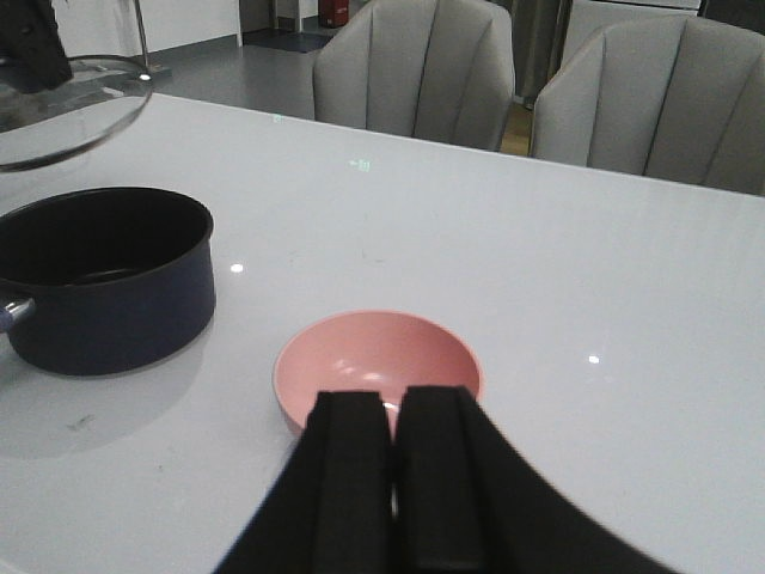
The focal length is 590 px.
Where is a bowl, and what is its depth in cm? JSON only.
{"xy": [384, 352], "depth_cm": 44.0}
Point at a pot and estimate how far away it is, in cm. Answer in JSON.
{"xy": [108, 289], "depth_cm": 40.3}
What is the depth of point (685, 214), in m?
0.740
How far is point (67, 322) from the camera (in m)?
0.409
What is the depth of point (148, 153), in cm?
85.2
